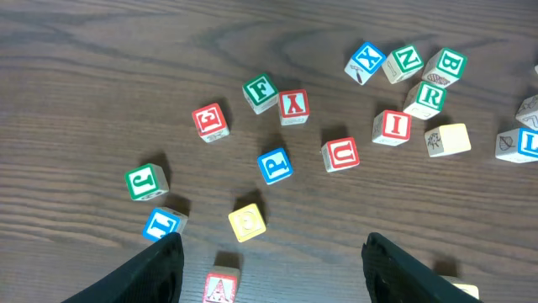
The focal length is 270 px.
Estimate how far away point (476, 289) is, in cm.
26.7
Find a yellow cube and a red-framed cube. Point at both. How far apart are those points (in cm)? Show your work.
Yellow cube: pixel (245, 218), depth ≈ 27.5 cm
Red-framed cube: pixel (208, 117), depth ≈ 29.2 cm
Offset across the image ≈ 11.2 cm
Depth offset = 29.2 − 27.5 = 1.7 cm
Straight-line distance = √(offset across the image² + depth offset²) = √(11.2² + 1.7²) = 11.3 cm
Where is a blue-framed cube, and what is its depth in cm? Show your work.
Location: (273, 161)
Opposite edges: (269, 153), (281, 180)
Size in pixels = √((281 − 269)² + (180 − 153)²) = 30 px
Physical size ≈ 3.0 cm
Distance from the camera = focal length × physical size ÷ size in pixels = 270 × 3.0 ÷ 30 = 27.0 cm
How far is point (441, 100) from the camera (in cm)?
30.0
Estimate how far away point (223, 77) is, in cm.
33.2
